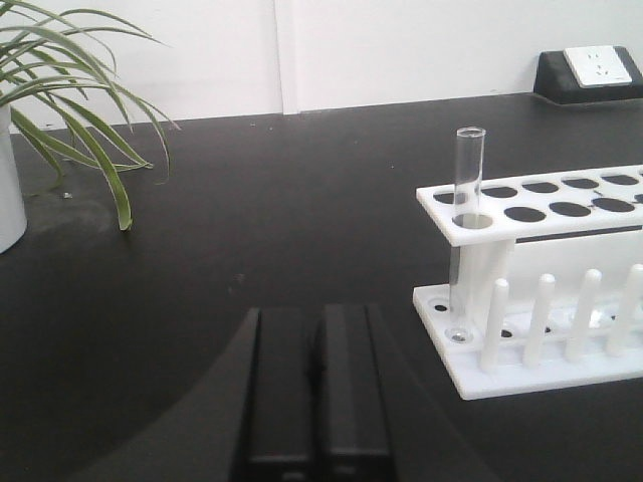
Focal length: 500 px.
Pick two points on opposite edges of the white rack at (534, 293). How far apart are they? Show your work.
Physical span ≈ 13.8 cm
Opposite edges: (521, 177), (545, 388)
Span in the image = sqrt((545 - 521)^2 + (388 - 177)^2) = 212 px
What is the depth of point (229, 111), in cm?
83.6
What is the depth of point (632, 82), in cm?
80.2
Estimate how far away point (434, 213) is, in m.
0.313
